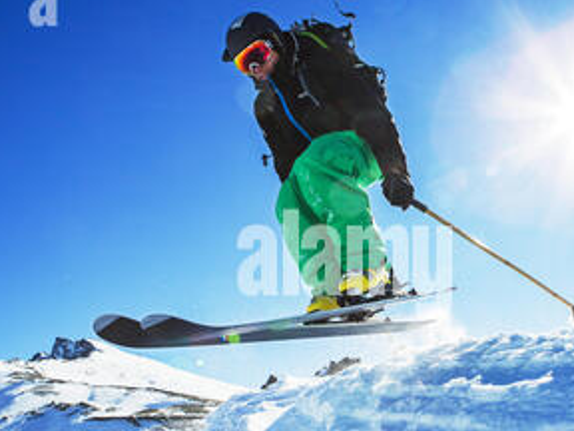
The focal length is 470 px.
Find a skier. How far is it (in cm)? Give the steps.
Position in the image: (323, 152)
Opposite edges: (268, 16), (367, 296)
Apparent size = sqrt((367 - 268)**2 + (296 - 16)**2) = 297 px
True size ~ 148.5 cm
Depth = focal length * true size / apparent size = 470 * 148.5 / 297 = 235.0 cm
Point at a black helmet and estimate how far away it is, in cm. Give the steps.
Position in the image: (248, 32)
Opposite edges: (224, 50), (270, 18)
Apparent size = sqrt((270 - 224)**2 + (50 - 18)**2) = 56 px
True size ~ 27.7 cm
Depth = focal length * true size / apparent size = 470 * 27.7 / 56 = 232.5 cm
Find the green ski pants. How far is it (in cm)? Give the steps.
Position in the image: (331, 210)
Opposite edges: (327, 292), (333, 132)
Apparent size = sqrt((333 - 327)**2 + (292 - 132)**2) = 160 px
True size ~ 76.2 cm
Depth = focal length * true size / apparent size = 470 * 76.2 / 160 = 223.8 cm
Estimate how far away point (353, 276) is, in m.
2.182
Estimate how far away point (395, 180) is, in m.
2.310
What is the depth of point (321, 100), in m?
2.429
